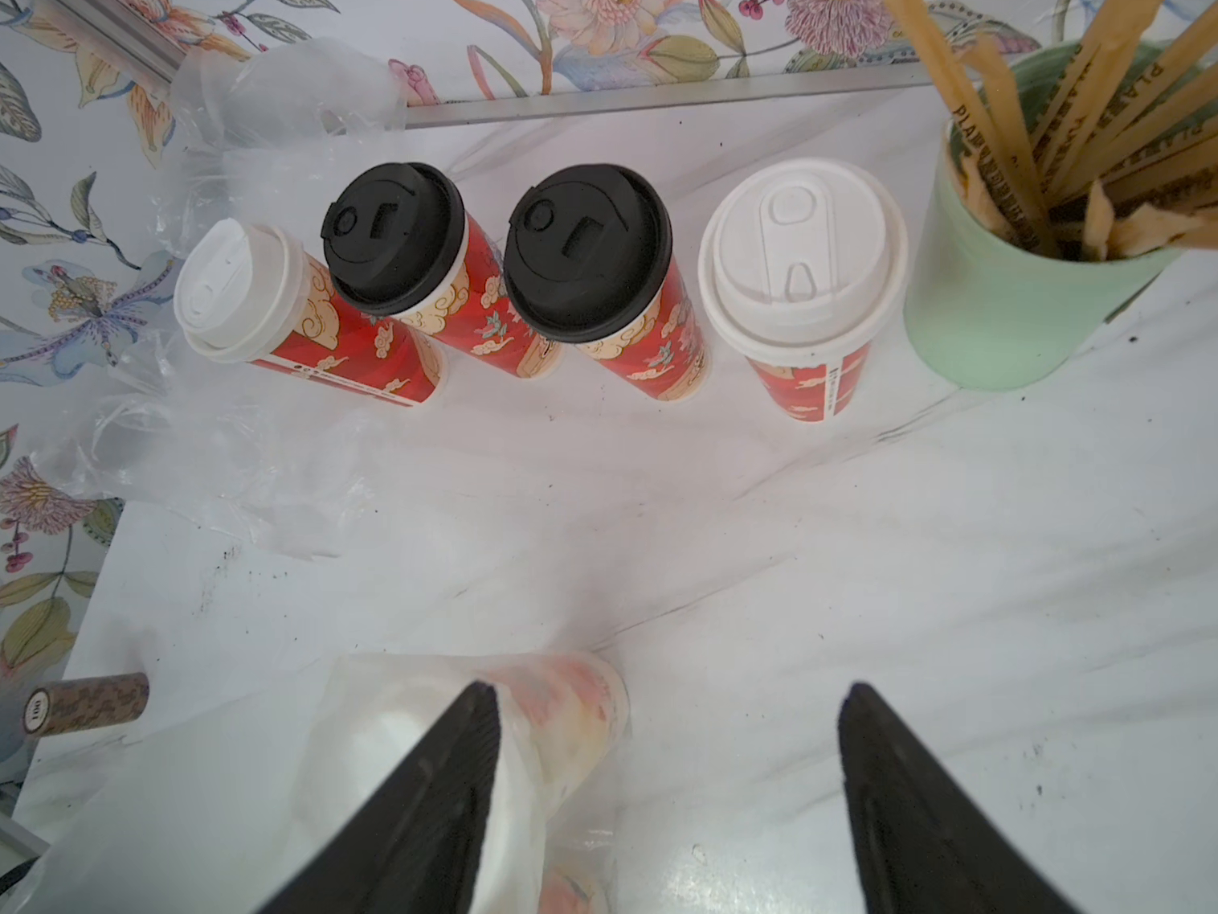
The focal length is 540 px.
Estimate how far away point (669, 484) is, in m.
0.401
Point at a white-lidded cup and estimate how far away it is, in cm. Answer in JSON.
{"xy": [803, 252], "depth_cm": 21.8}
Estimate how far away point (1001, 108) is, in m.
0.222
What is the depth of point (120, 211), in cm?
60.4
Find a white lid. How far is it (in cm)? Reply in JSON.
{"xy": [241, 288], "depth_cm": 32.2}
